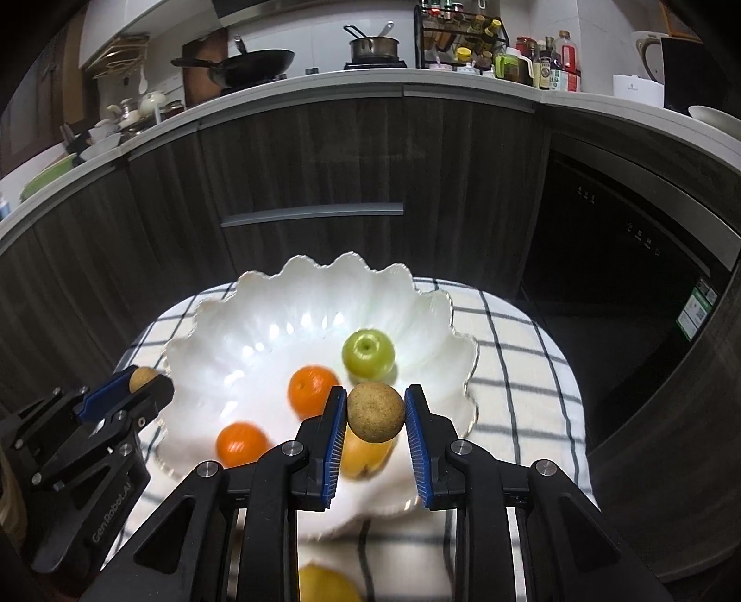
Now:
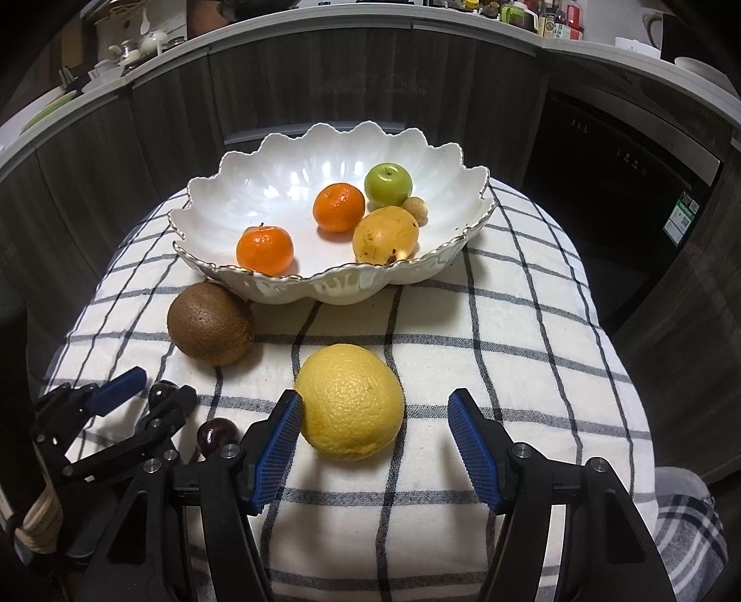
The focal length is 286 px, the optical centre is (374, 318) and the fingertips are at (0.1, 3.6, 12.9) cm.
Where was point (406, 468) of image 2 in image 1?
out of view
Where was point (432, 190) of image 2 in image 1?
[417, 354]
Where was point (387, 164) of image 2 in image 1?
[366, 331]
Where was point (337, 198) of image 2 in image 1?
[309, 389]
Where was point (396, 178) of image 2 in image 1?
[375, 352]
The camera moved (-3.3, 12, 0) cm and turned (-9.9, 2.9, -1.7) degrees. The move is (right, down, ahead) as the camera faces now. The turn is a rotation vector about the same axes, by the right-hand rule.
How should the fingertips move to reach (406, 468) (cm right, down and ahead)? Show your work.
In image 1: out of view, so can't triangulate
Depth by eye: about 14.3 cm
Right of the camera: about 1.8 cm
Down from the camera: about 8.3 cm
From the fingertips = (right, down, depth) - fingertips = (1.8, 8.3, 14.3) - (0.1, 3.6, 12.9) = (1.7, 4.7, 1.4) cm
Would the fingertips close on that exact spot? no
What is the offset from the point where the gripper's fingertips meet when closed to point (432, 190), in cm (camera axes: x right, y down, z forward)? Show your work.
In image 1: (417, 354)
Lens distortion: too large to triangulate
Depth by eye: about 27.3 cm
Right of the camera: about 6.0 cm
Down from the camera: about -13.4 cm
From the fingertips = (right, down, depth) - fingertips = (6.0, -13.4, 27.3) - (0.1, 3.6, 12.9) = (5.9, -17.0, 14.4) cm
Would the fingertips close on that exact spot? no
